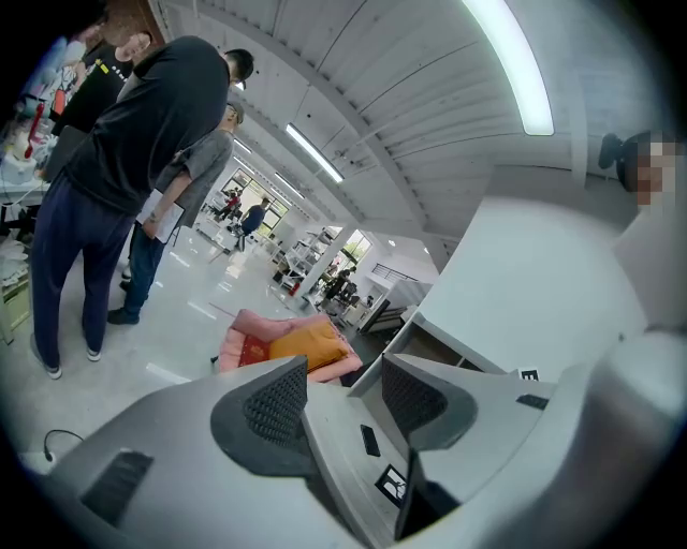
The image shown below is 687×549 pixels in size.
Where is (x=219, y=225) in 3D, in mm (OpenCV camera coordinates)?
(-2995, -1220, 3243)

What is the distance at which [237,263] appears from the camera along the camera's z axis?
338.2 cm

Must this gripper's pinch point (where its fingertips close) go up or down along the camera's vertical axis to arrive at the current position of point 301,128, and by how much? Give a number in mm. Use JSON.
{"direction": "up", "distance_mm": 2711}

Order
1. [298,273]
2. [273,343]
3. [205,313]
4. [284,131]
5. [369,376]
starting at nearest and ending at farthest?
1. [369,376]
2. [273,343]
3. [205,313]
4. [284,131]
5. [298,273]

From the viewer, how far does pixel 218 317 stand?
5.167 feet

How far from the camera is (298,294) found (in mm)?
4322

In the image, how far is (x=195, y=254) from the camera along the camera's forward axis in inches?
86.16

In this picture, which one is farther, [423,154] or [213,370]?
[423,154]

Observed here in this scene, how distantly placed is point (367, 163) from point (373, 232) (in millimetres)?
1587

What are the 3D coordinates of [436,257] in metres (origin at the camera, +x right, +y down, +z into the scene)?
(1.759, -0.355, 2.857)

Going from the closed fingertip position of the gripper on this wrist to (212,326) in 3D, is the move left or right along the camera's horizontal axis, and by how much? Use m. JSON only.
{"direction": "left", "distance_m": 1.400}

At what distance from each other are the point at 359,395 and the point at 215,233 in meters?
4.310

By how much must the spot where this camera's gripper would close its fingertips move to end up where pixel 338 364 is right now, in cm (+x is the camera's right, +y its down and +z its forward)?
(-4.2, 47.2, 79.1)

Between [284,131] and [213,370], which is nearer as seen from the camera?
[213,370]

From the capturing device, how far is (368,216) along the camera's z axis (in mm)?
3850

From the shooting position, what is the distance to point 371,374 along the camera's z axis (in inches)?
32.94

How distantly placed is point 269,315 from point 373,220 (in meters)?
3.026

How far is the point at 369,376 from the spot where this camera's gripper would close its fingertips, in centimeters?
90.2

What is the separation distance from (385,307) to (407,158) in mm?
3818

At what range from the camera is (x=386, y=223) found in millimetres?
3299

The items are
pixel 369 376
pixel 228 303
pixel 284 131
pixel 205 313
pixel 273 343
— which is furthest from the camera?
pixel 284 131

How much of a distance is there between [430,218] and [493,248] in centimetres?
183.2

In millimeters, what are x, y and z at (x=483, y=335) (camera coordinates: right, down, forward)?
(663, 281, 609)

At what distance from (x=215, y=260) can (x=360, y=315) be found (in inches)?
156.03

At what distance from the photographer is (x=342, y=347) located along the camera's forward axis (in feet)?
3.153

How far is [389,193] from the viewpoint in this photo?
256.0cm

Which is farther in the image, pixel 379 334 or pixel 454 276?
pixel 379 334
